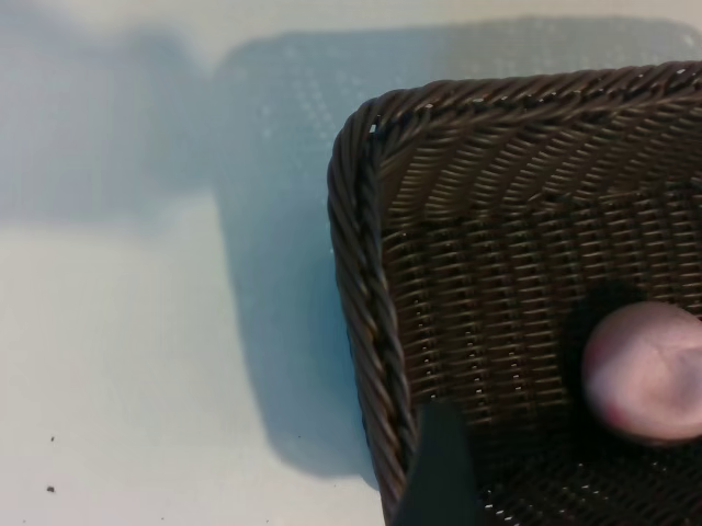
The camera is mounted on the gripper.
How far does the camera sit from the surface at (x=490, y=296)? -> Roughly 26.9 cm.
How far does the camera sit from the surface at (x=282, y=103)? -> Roughly 27.3 cm.
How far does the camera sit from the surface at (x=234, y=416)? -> Roughly 25.0 cm.
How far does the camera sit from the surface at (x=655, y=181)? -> Roughly 28.4 cm.
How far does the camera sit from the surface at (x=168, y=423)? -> Roughly 24.1 cm.
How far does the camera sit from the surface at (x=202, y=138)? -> Roughly 26.0 cm.
